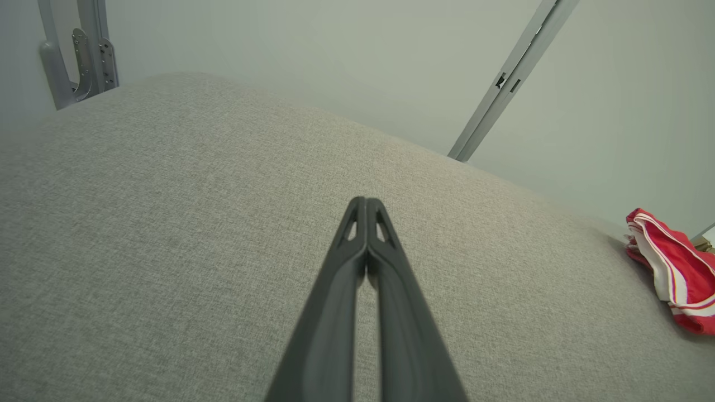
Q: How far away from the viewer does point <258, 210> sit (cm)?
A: Somewhere near 22.2 centimetres.
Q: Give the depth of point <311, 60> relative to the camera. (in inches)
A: It's 23.5 inches away.
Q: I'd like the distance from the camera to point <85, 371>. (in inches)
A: 4.8 inches or so.
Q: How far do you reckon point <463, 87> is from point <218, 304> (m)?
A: Around 0.681 metres.
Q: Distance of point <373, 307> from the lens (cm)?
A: Its depth is about 19.4 centimetres.
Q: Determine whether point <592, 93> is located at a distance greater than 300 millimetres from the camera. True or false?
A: true
